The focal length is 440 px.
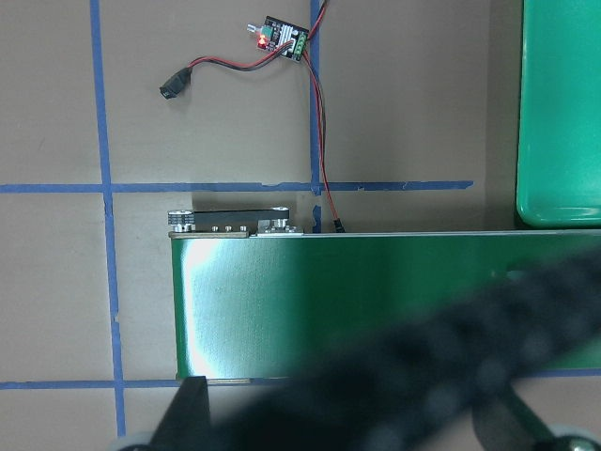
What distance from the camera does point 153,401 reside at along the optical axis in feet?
1.756

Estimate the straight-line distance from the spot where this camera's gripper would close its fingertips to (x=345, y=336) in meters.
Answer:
0.298

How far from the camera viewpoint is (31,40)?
1.566 feet

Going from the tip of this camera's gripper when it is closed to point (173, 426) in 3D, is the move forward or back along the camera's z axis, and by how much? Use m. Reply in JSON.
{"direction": "back", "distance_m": 0.046}

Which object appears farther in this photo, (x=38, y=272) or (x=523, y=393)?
(x=523, y=393)

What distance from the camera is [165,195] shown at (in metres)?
0.503

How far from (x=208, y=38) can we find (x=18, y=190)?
0.905 feet

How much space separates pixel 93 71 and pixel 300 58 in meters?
0.231

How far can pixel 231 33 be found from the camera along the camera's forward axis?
482 millimetres

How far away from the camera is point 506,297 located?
20.3 cm

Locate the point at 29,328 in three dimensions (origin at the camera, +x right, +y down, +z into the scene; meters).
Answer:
(-0.327, 0.121, 0.518)

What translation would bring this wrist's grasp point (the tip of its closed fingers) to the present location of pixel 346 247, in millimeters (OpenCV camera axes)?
(31, -37, 281)

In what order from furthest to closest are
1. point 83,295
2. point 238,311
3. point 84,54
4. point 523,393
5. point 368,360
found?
1. point 523,393
2. point 83,295
3. point 84,54
4. point 238,311
5. point 368,360

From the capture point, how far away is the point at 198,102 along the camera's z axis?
1.610ft

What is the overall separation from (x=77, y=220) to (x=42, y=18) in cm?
22.4

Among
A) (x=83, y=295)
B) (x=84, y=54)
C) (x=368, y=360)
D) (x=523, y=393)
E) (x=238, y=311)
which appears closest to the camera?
(x=368, y=360)

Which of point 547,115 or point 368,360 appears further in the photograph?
point 547,115

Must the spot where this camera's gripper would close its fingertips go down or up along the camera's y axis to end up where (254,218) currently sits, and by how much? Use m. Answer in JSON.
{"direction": "up", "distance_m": 0.067}

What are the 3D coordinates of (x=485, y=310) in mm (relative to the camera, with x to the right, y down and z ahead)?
(77, 35, 182)

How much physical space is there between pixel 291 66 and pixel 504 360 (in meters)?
0.404

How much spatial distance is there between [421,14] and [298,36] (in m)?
0.141

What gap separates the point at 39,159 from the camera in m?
0.493

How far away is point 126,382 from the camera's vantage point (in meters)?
0.530

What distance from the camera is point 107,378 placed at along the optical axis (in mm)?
529

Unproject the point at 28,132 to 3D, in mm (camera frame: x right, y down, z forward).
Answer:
(-309, -107, 489)

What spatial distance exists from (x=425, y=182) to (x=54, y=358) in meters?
0.491
